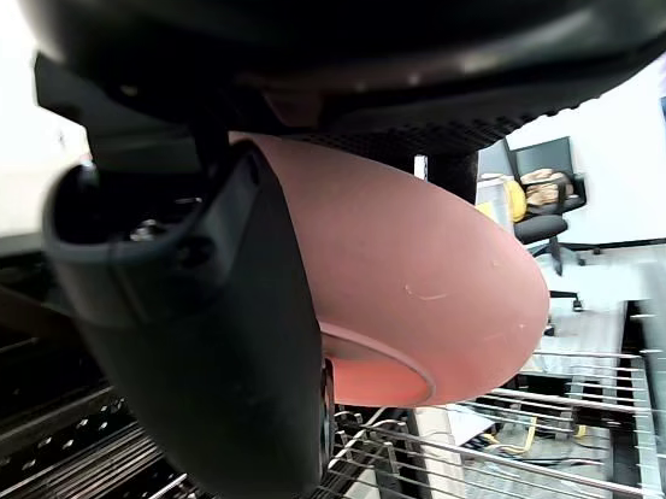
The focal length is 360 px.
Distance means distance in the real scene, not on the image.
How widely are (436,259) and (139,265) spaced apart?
0.056m

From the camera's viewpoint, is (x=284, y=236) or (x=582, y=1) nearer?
(x=582, y=1)

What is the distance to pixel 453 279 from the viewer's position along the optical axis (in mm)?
79

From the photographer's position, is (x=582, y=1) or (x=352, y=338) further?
(x=352, y=338)

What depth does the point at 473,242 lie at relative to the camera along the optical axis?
0.263 feet

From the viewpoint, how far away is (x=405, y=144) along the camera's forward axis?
3.32 inches

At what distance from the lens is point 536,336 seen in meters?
0.097

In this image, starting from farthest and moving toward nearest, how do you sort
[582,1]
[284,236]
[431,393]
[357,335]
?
[431,393], [357,335], [284,236], [582,1]

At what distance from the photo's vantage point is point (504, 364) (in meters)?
0.097

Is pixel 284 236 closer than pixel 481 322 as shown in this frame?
Yes

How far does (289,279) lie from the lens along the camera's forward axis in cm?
6.1

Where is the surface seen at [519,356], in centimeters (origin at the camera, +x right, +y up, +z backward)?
(5.2, -3.0, -9.8)

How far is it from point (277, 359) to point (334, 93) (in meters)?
0.041

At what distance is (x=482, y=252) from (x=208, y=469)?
7.0 centimetres

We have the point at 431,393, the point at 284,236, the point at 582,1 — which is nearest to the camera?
the point at 582,1

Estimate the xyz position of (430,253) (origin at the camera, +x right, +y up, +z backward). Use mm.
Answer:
(21, -1, -77)

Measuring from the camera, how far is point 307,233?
74mm

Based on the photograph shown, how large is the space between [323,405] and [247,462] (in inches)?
0.76

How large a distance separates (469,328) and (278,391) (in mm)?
49

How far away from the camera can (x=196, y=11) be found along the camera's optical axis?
41mm

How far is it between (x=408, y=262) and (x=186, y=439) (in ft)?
0.168

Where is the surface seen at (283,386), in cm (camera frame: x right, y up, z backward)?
(-0.8, -2.3, -6.2)

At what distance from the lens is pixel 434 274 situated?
7.8cm
